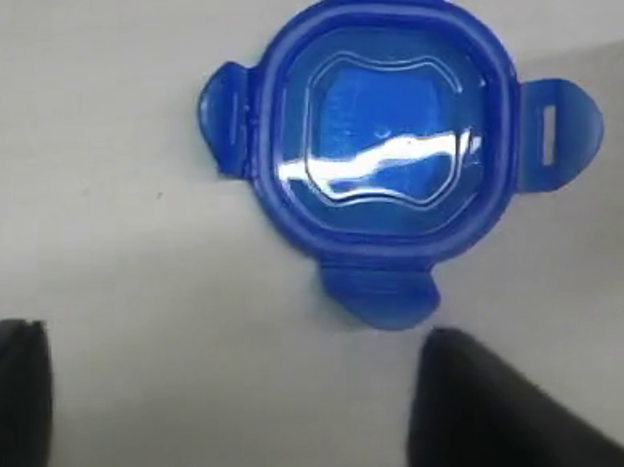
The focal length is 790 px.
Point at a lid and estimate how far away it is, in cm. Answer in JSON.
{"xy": [388, 150], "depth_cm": 23.9}
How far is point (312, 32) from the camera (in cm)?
23.8
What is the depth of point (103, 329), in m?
0.234
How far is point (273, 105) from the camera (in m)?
0.237
